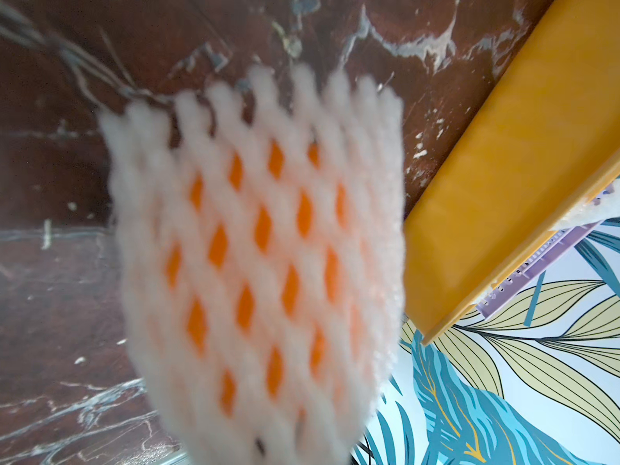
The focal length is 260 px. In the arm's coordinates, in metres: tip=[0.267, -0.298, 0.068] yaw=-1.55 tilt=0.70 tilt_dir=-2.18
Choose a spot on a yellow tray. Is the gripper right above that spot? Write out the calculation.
Yellow tray: pixel (518, 161)
Going straight down, the gripper lands at: (223, 278)
Offset right in the picture ≈ 0.150 m
Offset up in the picture ≈ 0.026 m
Picture right, in the arm's axes = (cos(yaw), sin(yaw)) = (cos(-1.55), sin(-1.55)) = (0.021, -1.000)
Picture up, in the arm's axes = (-sin(yaw), cos(yaw)) = (1.000, 0.021)
Move = offset right × picture right + offset up × picture up = 0.150 × (0.021, -1.000) + 0.026 × (1.000, 0.021) = (0.029, -0.149) m
Goal = tip + move = (0.267, -0.298) + (0.029, -0.149) = (0.296, -0.447) m
Length of the move = √(0.029² + (-0.149)²) = 0.152 m
Lined up (within 0.02 m)? 0.152 ≥ 0.02, so no
